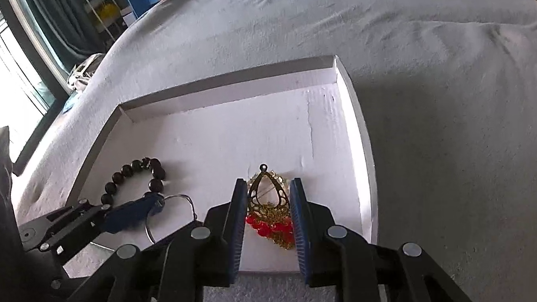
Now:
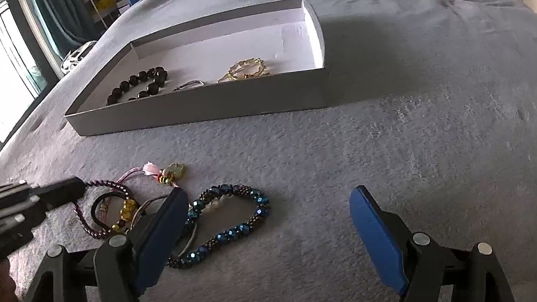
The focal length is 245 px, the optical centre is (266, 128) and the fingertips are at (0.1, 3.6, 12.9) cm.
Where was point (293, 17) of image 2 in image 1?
[320, 77]
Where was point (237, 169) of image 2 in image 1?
out of view
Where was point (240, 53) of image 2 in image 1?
[255, 146]
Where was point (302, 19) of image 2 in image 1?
[333, 80]
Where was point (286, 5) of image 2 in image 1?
[310, 65]
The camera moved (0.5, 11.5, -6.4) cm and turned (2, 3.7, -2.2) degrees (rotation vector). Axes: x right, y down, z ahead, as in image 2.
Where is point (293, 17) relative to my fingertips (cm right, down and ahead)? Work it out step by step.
Match in image 1: (320, 77)
Lens distortion: too large to triangulate
Depth ≈ 31.3 cm
Right of the camera ≈ 3.8 cm
Down from the camera ≈ -15.3 cm
From the fingertips = (right, down, depth) − fingertips = (3.8, -15.3, 31.3) − (0.1, 3.6, 12.9) = (3.7, -18.9, 18.4) cm
Between the fingers? no
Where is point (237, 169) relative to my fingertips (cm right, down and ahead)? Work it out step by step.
Match in image 1: out of view, so can't triangulate
Depth ≈ 16.5 cm
Right of the camera = (x − centre x) × depth / focal length = (237 − 266) × 16.5 / 245 = -2.0 cm
Down from the camera = (y − centre y) × depth / focal length = (169 − 128) × 16.5 / 245 = 2.8 cm
From the fingertips = (right, down, depth) − fingertips = (-2.0, 2.8, 16.5) − (0.1, 3.6, 12.9) = (-2.1, -0.8, 3.6) cm
Between the fingers? no
